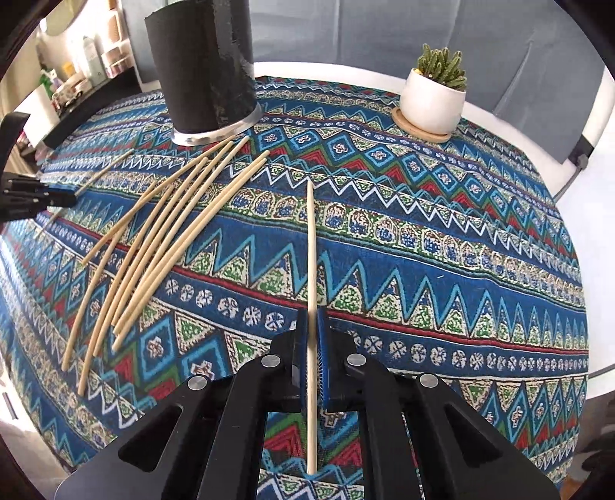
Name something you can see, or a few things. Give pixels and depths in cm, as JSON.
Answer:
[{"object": "tablecloth", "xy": [441, 249], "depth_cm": 15.5}, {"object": "white ceramic pot", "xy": [432, 104], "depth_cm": 19.1}]

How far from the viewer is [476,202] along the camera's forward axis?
0.182 meters

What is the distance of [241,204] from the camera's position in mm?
170

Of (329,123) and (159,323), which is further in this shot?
(329,123)

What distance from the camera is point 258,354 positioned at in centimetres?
12.0

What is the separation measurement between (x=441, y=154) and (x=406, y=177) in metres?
0.080

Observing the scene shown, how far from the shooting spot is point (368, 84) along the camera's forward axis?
36.2 centimetres

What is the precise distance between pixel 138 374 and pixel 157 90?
1.792 feet

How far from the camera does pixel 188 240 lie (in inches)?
5.93

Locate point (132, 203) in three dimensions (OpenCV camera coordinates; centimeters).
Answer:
(-16.4, -5.0, 17.4)

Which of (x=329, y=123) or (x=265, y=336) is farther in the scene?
(x=329, y=123)

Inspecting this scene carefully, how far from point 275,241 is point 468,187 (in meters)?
0.198

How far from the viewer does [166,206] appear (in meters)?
0.165

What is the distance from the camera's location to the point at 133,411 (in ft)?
0.304

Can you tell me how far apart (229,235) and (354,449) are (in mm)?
155

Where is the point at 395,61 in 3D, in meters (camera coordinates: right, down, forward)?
(0.167, -0.363, 0.307)

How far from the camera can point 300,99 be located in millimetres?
268

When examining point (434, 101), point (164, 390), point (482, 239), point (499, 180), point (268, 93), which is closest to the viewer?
point (164, 390)
